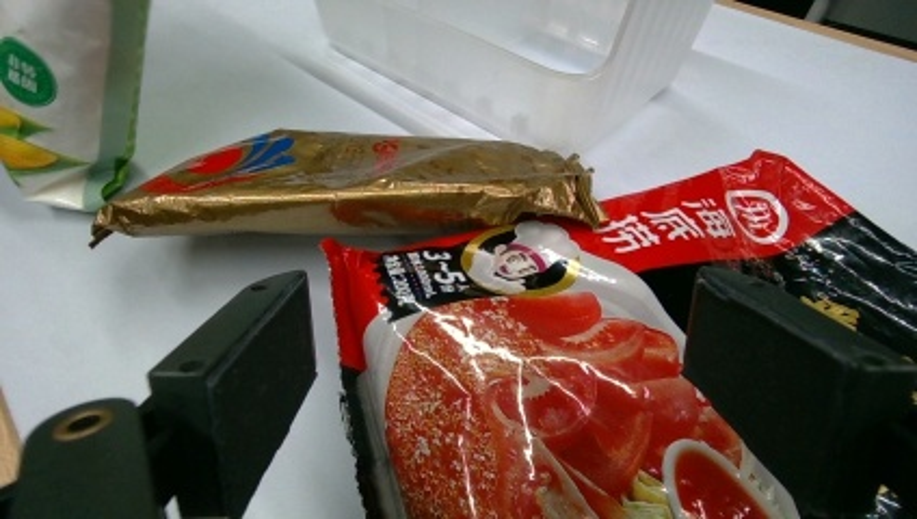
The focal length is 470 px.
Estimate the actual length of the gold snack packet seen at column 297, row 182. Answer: 173 millimeters
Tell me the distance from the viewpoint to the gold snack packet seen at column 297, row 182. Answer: 172 millimeters
